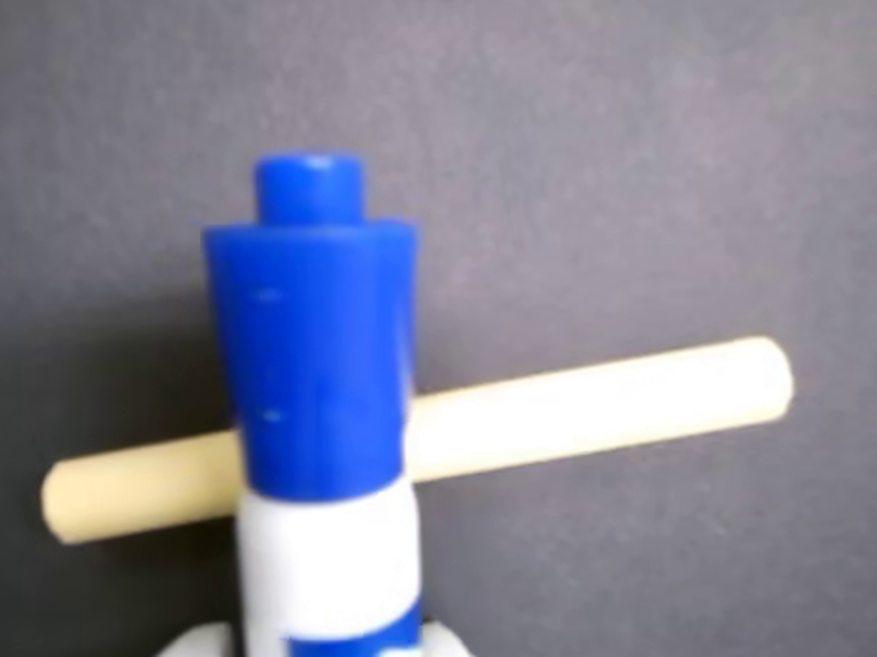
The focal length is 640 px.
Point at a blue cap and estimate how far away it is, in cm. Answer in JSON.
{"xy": [310, 283], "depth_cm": 4.7}
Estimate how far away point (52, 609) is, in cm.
8.2
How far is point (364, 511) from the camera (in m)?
0.053
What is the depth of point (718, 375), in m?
0.068
